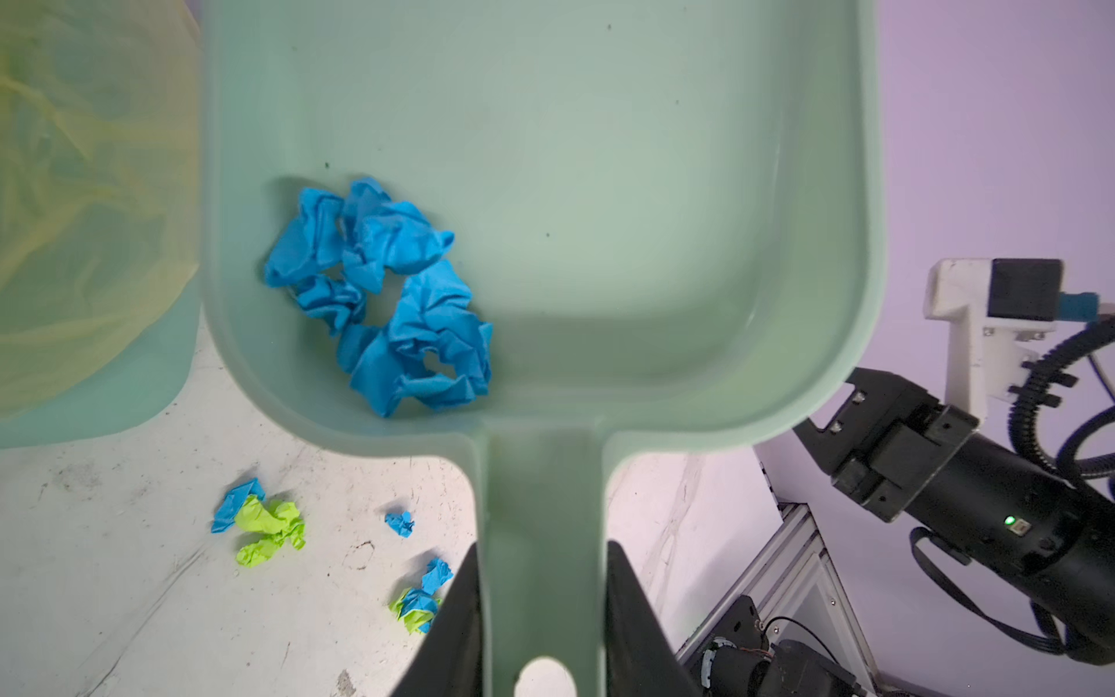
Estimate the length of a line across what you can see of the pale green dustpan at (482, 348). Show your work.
Physical span ≈ 12.9 cm
Opposite edges: (219, 348), (862, 348)
Span in pixels = 862 − 219 = 643 px
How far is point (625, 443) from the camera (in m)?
0.077
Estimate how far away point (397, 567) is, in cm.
34.3
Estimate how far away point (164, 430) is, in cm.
29.1
